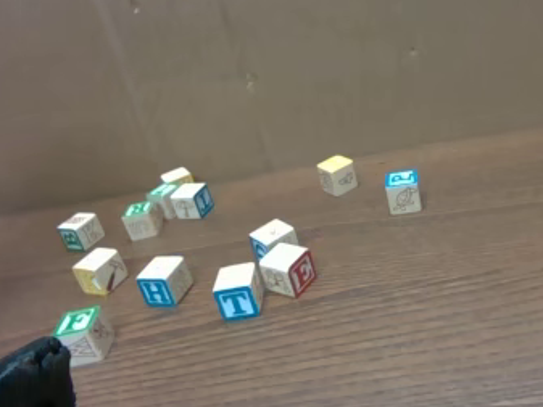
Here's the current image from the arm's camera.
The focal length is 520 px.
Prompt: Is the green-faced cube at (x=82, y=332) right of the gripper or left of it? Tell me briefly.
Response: Left for the green-faced cube at (x=82, y=332).

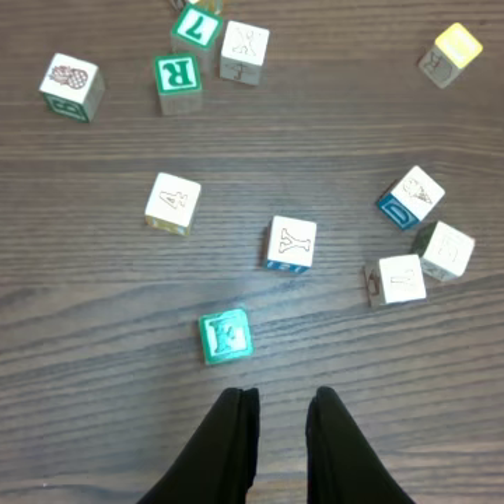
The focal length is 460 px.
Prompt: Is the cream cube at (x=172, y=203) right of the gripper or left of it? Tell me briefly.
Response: Left for the cream cube at (x=172, y=203).

